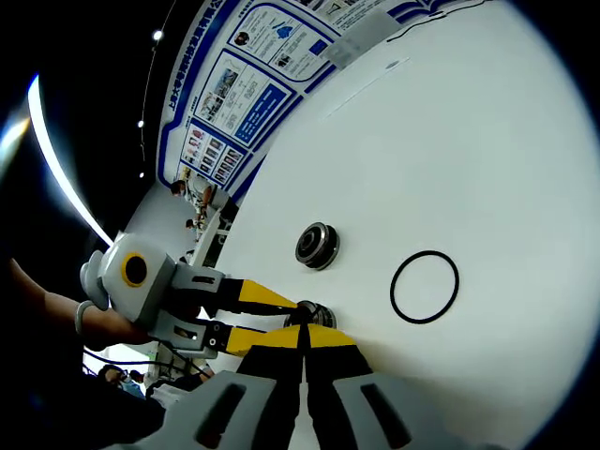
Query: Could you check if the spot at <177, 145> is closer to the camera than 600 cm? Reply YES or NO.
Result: YES
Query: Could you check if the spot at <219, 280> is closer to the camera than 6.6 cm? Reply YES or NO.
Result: NO
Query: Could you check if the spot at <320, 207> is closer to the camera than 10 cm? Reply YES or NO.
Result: NO
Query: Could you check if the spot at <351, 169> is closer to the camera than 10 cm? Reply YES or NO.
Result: NO
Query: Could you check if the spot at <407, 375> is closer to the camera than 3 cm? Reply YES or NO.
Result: NO
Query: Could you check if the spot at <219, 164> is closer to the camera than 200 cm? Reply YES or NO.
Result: NO
